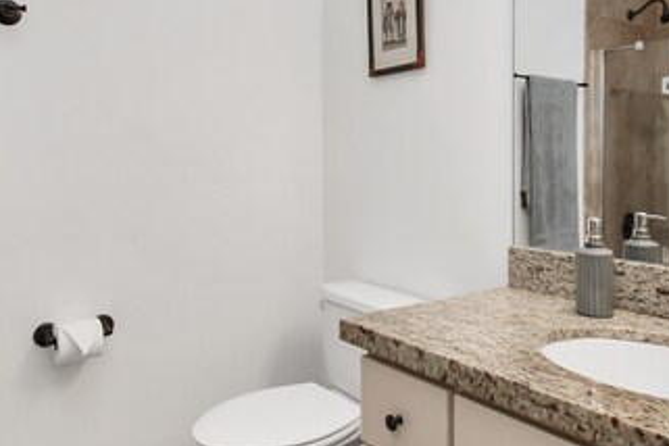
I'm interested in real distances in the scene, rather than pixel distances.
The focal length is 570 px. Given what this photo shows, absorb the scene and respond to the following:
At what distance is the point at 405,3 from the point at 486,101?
1.44 ft

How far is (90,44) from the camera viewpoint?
1.65m

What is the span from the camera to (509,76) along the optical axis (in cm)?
146

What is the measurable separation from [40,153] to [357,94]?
1026 mm

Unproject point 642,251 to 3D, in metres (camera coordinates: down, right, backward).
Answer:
(0.05, 0.66, -1.23)

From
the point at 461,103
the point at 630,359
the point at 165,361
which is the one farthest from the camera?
the point at 165,361

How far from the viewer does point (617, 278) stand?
1.23 m

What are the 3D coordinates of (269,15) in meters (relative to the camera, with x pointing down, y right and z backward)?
(-0.76, -0.24, -1.98)

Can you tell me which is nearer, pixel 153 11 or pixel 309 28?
pixel 153 11

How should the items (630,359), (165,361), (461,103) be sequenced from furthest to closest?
(165,361)
(461,103)
(630,359)

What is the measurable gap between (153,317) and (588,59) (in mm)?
1479

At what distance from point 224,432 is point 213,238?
69 cm

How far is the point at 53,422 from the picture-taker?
172 cm

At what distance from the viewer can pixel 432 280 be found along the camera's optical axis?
1.75 meters

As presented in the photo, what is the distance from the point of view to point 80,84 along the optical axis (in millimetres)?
1652

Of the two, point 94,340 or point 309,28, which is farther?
point 309,28

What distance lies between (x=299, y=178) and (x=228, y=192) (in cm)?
29

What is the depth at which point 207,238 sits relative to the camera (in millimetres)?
1942

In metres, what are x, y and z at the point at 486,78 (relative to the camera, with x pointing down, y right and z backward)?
(-0.40, 0.42, -1.52)

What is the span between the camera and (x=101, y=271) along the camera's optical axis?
5.74 ft

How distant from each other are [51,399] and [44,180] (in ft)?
2.10

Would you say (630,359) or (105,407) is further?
(105,407)

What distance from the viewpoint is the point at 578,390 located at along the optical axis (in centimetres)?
79
